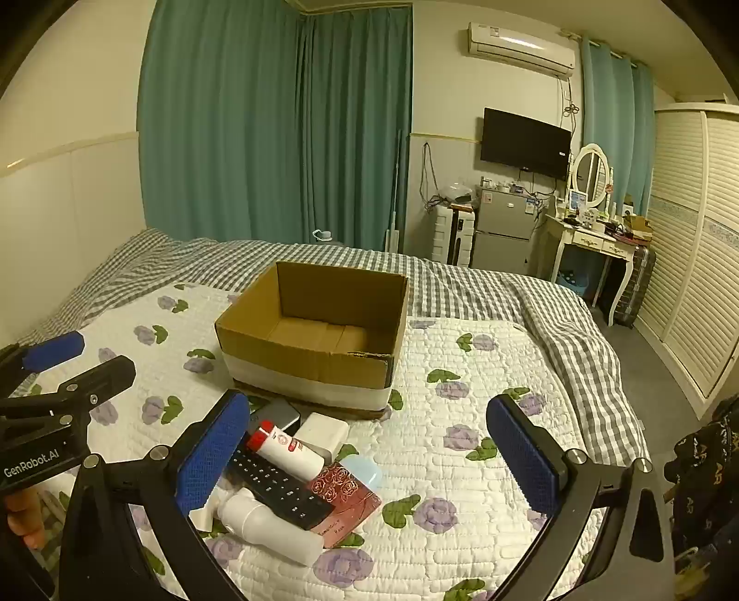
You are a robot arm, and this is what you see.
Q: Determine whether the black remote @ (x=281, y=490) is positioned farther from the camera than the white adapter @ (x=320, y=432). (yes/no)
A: no
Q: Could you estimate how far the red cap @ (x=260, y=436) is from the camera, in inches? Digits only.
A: 9.5
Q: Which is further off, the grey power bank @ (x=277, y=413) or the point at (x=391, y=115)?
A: point at (x=391, y=115)
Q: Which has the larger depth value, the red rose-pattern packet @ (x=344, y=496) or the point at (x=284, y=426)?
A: point at (x=284, y=426)
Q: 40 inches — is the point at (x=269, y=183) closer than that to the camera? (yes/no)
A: no
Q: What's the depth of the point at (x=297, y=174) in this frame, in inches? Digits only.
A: 86.6
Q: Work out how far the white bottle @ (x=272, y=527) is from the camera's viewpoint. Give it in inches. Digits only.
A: 7.0
